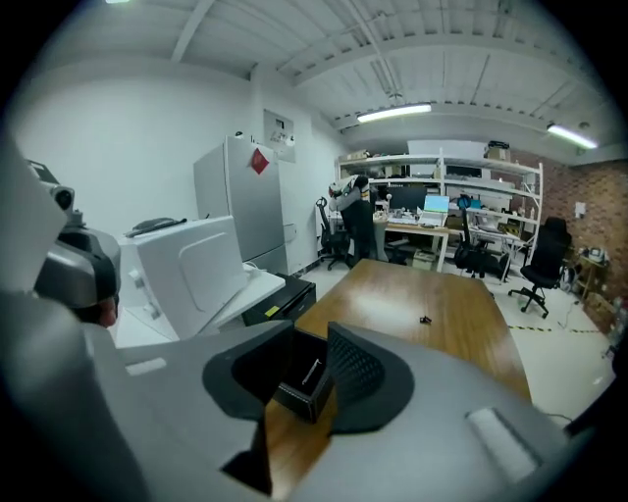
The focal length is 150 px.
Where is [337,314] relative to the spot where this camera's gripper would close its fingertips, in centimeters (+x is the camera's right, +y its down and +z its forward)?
(7.3, 13.7, 30.4)

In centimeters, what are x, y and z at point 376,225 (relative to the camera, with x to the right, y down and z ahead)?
(55.1, -21.8, 125.1)

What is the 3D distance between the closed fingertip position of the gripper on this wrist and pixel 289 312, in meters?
0.804

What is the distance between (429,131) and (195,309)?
13.323 ft

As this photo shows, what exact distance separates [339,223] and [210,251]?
2547 mm

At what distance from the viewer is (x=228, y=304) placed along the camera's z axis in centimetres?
42.1

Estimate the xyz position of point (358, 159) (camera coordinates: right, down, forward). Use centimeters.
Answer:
(85.4, -174.4, 254.0)

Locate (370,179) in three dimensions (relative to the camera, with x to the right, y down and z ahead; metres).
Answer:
(1.089, -1.355, 2.624)

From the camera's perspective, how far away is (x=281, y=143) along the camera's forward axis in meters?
1.538

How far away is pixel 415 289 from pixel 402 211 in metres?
2.088

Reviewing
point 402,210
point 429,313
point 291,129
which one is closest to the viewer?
point 429,313

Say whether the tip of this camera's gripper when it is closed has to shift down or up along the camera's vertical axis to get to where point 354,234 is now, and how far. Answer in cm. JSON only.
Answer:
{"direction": "up", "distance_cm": 19.9}

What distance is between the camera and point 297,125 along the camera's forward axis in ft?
5.524

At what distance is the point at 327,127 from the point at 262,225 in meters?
2.604

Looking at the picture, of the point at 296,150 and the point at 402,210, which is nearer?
the point at 296,150

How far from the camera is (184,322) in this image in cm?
25.0

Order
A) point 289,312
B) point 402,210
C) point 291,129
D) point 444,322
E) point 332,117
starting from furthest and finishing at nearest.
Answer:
point 332,117 > point 402,210 > point 291,129 > point 289,312 > point 444,322

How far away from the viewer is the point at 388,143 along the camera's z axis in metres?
2.935

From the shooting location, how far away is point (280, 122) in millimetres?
1448

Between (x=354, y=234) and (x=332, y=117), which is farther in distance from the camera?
(x=332, y=117)

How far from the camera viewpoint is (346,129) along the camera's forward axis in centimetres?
288.7

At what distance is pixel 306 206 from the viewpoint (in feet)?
6.961

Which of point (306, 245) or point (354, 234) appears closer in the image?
point (354, 234)

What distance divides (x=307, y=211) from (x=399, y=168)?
7.104 feet

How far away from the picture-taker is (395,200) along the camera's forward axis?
2.155 metres

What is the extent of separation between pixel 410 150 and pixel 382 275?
14.829 ft

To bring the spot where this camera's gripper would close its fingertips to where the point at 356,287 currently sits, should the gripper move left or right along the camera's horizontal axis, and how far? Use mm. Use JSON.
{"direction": "right", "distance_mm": 165}
